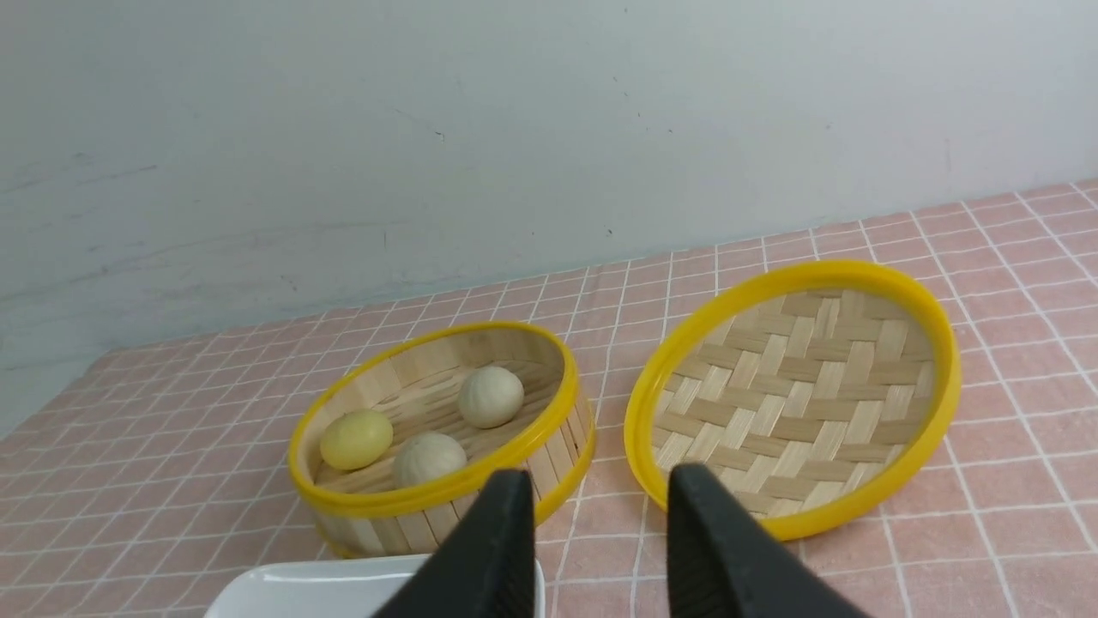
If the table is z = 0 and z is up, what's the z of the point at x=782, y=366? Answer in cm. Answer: It's 3.5 centimetres up.
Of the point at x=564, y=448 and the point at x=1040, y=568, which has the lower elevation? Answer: It's the point at x=1040, y=568.
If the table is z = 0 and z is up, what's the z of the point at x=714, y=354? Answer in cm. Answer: It's 3.8 centimetres up.
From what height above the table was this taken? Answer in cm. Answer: The camera is at 35.4 centimetres.
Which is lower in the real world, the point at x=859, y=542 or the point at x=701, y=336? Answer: It's the point at x=859, y=542.
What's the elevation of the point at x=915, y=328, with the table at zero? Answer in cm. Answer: It's 6.2 centimetres up.
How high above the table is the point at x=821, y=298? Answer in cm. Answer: It's 6.4 centimetres up.
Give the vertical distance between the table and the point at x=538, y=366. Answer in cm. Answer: Its height is 3.3 centimetres.
